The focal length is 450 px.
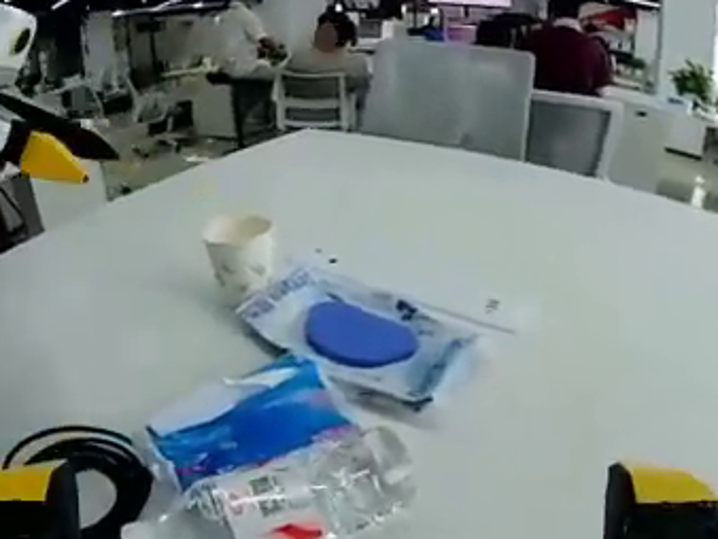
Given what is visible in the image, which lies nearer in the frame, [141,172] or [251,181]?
[251,181]

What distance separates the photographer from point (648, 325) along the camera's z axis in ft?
1.451

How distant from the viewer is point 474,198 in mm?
767

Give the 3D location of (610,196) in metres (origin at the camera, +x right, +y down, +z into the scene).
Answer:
(0.513, -0.148, 0.806)

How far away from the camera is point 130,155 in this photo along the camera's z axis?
3983 millimetres

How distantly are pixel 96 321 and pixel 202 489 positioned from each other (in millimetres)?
312

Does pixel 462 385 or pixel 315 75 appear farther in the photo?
pixel 315 75

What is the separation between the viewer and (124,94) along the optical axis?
14.766 feet

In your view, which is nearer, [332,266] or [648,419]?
[648,419]

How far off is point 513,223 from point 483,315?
266 mm

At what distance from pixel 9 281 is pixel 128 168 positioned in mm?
3612

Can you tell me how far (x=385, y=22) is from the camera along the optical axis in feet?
11.146

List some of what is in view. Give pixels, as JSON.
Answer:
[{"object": "black cable", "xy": [86, 465]}]

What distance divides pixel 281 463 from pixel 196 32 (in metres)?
5.820

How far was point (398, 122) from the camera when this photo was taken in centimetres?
123.5

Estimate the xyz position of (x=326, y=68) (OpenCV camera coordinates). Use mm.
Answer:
(-201, -1322, 2757)

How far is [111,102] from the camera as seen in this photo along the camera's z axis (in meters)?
4.432

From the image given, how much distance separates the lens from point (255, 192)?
2.613ft
